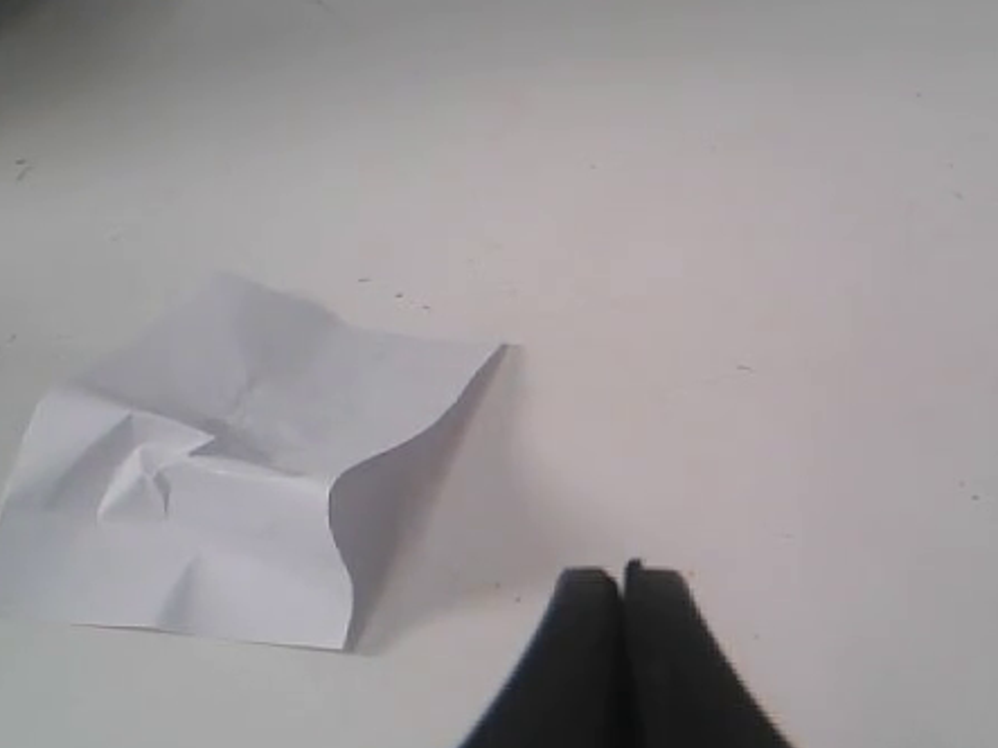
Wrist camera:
Query: How wide is the crumpled white paper sheet at (230, 458), for grasping purposes? I need it in cm.
Result: 10.9
Query: Depth to the crumpled white paper sheet at (230, 458), please. I need it in cm.
Result: 29.0
